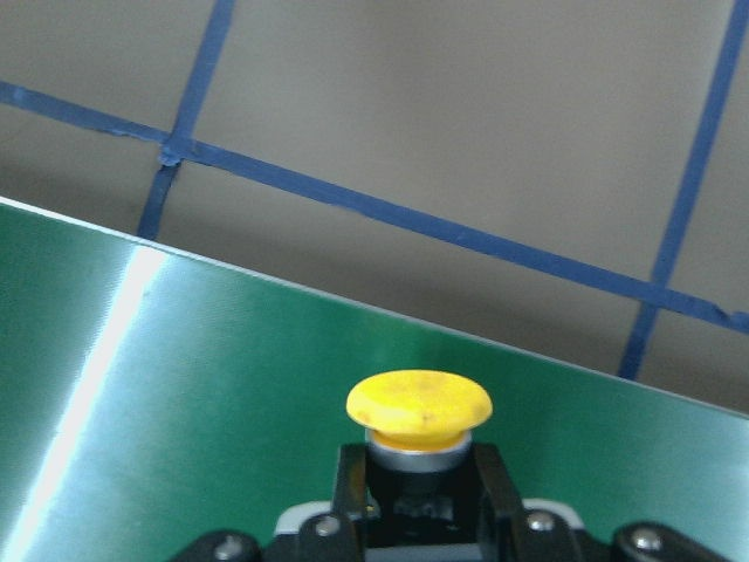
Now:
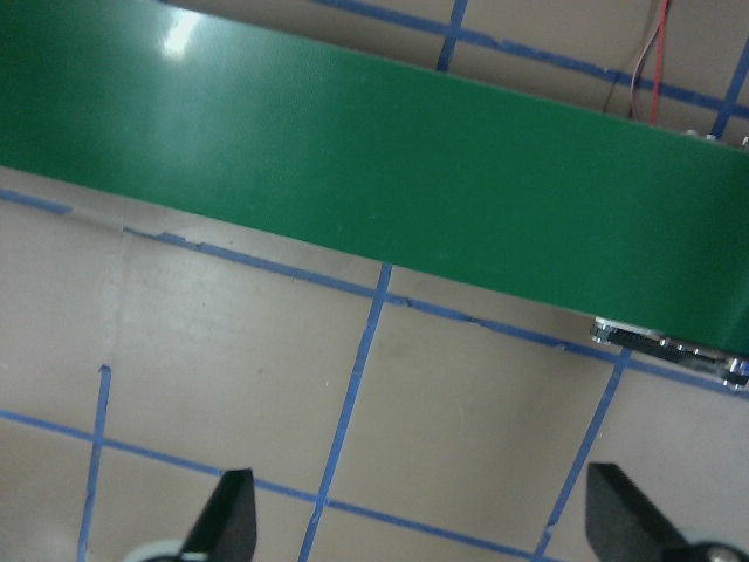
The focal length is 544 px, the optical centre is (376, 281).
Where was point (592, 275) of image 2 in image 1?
out of view
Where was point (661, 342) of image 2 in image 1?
out of view
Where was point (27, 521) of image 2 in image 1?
out of view
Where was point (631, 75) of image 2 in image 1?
out of view
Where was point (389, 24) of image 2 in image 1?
[546, 280]
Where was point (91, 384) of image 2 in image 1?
out of view
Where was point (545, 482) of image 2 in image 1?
out of view
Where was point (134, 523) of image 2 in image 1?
out of view
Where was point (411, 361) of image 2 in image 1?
out of view
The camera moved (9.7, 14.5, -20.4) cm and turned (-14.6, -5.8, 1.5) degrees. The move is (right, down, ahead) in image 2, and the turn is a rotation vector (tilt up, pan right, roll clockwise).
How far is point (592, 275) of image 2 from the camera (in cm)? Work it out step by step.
Match in image 1: out of view, so can't triangulate
Estimated depth: about 42.5 cm
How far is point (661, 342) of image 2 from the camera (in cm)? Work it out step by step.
Match in image 1: out of view, so can't triangulate
Estimated depth: about 44.0 cm
